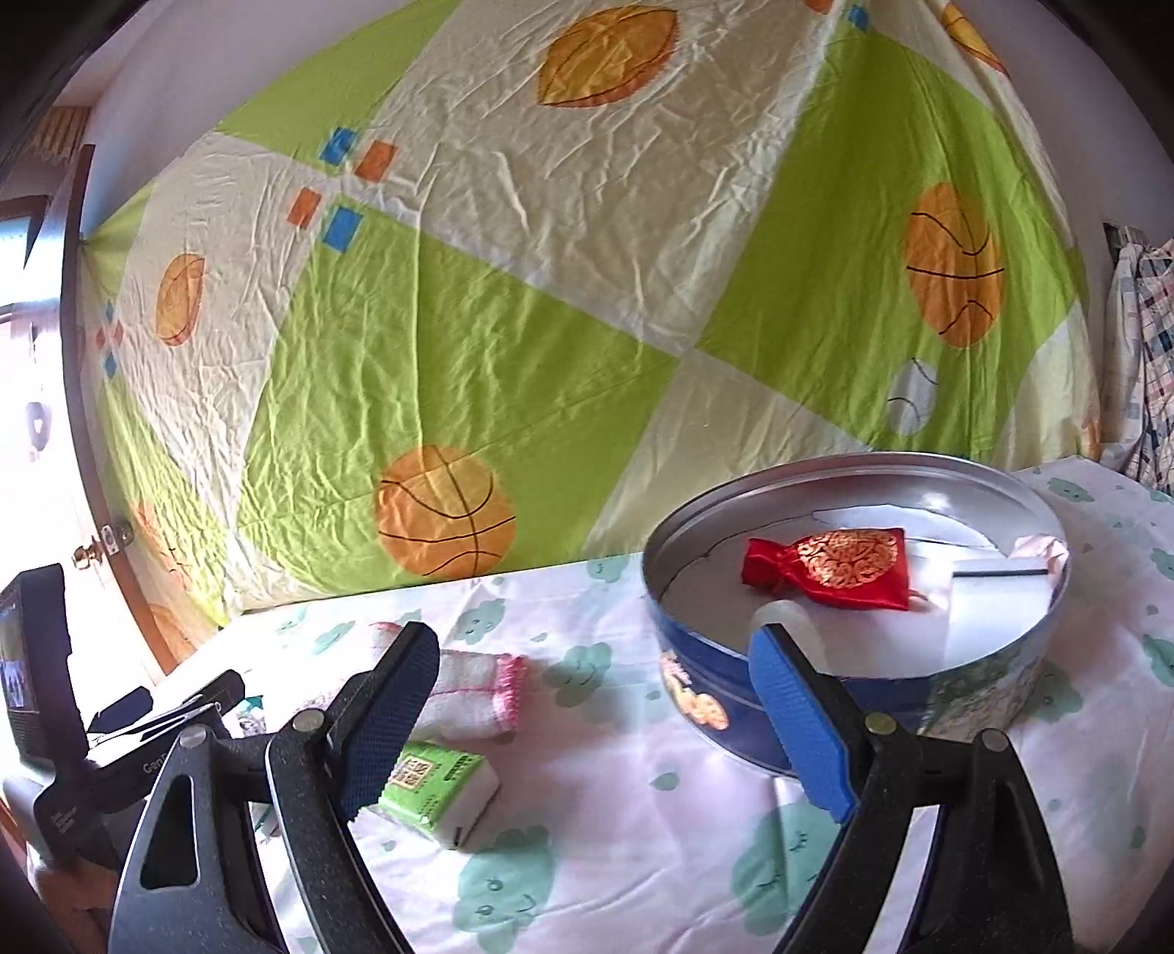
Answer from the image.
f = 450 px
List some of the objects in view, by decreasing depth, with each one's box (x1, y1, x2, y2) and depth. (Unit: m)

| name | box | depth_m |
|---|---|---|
| red drawstring pouch | [742, 528, 911, 611] | 0.241 |
| round blue metal tin | [643, 452, 1067, 773] | 0.179 |
| green tissue pack | [377, 742, 499, 848] | 0.170 |

